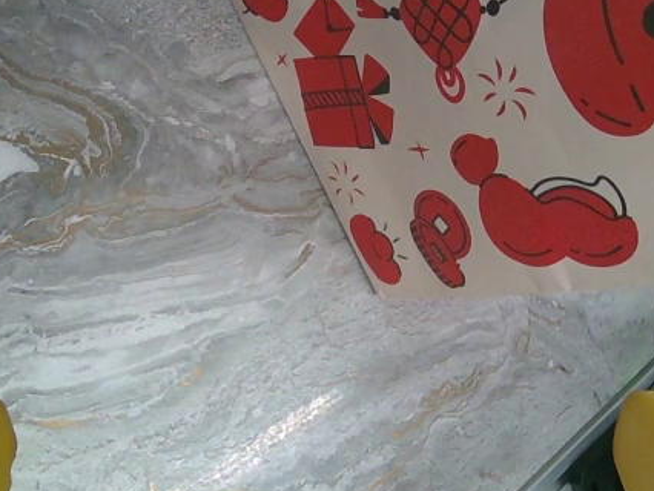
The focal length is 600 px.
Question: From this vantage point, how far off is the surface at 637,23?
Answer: 169 mm

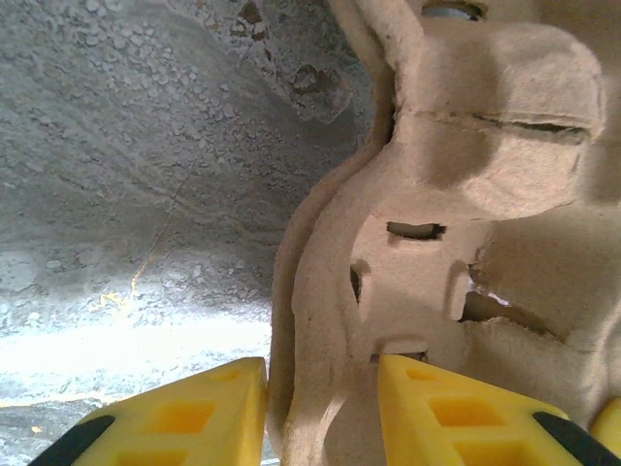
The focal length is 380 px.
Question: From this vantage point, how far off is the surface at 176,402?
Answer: 70 mm

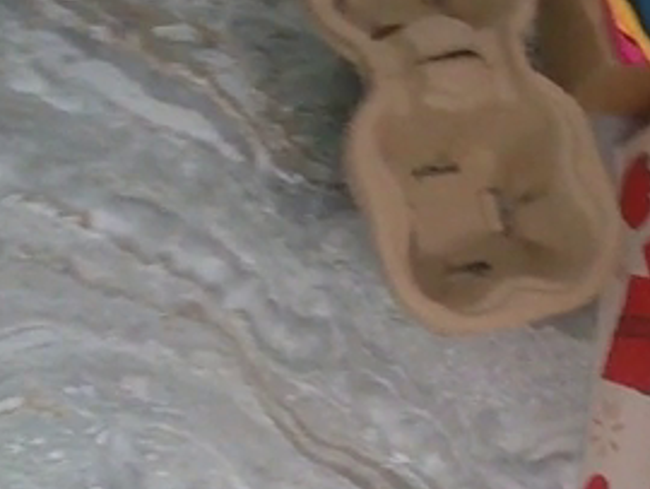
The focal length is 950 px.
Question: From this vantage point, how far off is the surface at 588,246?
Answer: 369 mm

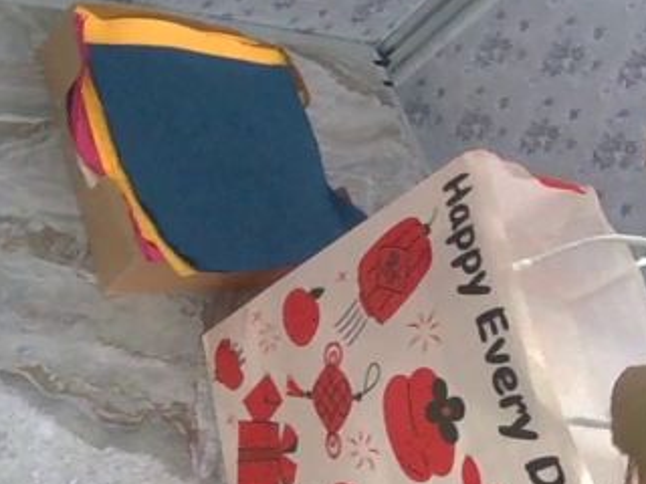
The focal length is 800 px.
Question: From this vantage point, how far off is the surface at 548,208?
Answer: 428 mm

